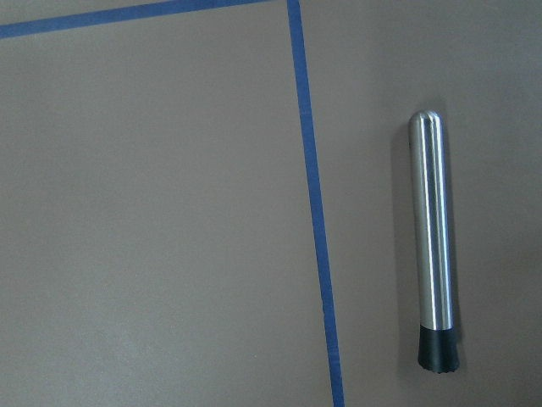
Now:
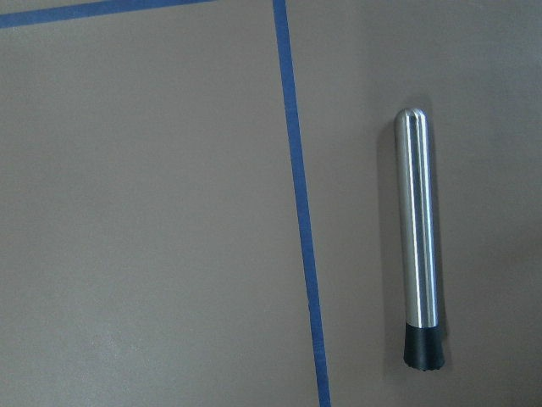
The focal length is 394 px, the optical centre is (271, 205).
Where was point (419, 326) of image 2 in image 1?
[434, 329]
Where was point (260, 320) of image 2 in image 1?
[274, 321]
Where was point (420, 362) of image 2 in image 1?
[435, 364]
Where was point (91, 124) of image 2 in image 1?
[109, 127]
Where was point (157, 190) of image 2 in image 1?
[173, 192]
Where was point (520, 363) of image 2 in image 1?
[535, 365]
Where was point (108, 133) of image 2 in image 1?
[126, 137]
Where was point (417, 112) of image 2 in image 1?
[431, 115]
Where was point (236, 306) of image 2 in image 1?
[251, 307]
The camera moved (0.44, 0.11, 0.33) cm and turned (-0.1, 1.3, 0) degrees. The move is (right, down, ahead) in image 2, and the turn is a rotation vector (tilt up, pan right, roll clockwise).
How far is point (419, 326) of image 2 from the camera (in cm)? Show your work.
In image 1: (434, 329)
Lens distortion: small
Corrected for the turn = (434, 329) rotated by (0.1, -1.3, 0) degrees = (424, 327)
Parallax in x = 424 - 419 = 5 px, too small to triangulate
Estimated depth ≈ 31.9 cm
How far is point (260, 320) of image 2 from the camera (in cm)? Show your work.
In image 1: (274, 321)
Lens distortion: small
Corrected for the turn = (274, 321) rotated by (0.1, -1.3, 0) degrees = (265, 320)
Parallax in x = 265 - 260 = 5 px, too small to triangulate
Estimated depth ≈ 33.6 cm
